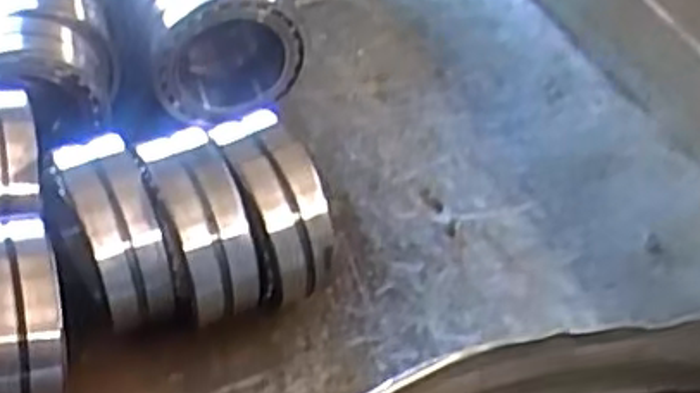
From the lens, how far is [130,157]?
0.768 meters

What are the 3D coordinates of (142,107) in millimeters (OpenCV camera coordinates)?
(-215, -92, 996)

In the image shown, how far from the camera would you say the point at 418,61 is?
107.6 centimetres

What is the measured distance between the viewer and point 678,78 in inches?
38.70

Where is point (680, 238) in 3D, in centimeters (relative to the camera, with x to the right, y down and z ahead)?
(28.5, 3.7, 90.0)

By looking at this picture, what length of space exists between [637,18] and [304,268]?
0.458 metres

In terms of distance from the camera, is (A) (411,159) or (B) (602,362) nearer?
(B) (602,362)

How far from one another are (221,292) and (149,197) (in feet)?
0.321

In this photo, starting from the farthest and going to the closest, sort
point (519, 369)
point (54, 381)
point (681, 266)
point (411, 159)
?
point (411, 159) > point (681, 266) > point (54, 381) > point (519, 369)

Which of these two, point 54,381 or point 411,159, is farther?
point 411,159

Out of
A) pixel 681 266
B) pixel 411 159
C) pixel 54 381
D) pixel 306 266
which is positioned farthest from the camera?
pixel 411 159

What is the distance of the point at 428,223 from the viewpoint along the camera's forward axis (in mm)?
926

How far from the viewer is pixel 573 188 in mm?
956

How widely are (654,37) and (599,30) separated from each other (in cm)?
7.8

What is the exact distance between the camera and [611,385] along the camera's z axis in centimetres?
57.5

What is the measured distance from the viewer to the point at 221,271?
30.68 inches

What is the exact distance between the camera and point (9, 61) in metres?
0.868

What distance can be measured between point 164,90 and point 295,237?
0.262 m

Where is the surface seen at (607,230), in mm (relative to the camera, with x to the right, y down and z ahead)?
(227, 30, 913)

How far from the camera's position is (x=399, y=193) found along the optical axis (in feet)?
3.115

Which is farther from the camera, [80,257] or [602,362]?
[80,257]

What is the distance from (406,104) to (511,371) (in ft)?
1.733

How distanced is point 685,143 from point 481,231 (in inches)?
8.67
